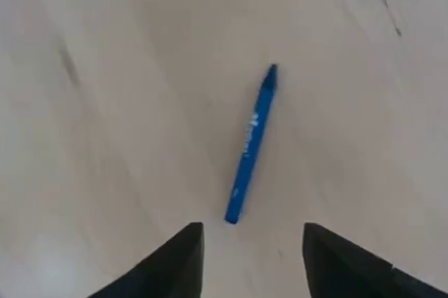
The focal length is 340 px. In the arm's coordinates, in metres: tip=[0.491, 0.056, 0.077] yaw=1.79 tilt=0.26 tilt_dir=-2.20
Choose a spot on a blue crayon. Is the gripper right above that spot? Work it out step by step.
Blue crayon: pixel (252, 145)
Spot straight below the gripper: (267, 187)
Offset right in the image ≈ -0.009 m
Offset up in the image ≈ 0.024 m
Image right, in the arm's axes = (cos(yaw), sin(yaw)) = (cos(1.79), sin(1.79)) = (-0.217, 0.976)
Image up, in the arm's axes = (-sin(yaw), cos(yaw)) = (-0.976, -0.217)
Move = offset right × image right + offset up × image up = -0.009 × (-0.217, 0.976) + 0.024 × (-0.976, -0.217) = (-0.021, -0.014) m
New position = tip + move = (0.491, 0.056) + (-0.021, -0.014) = (0.470, 0.042) m
Distance to move = √((-0.021)² + (-0.014)²) = 0.025 m
Lined up (within 0.02 m)? 0.025 ≥ 0.02, so no
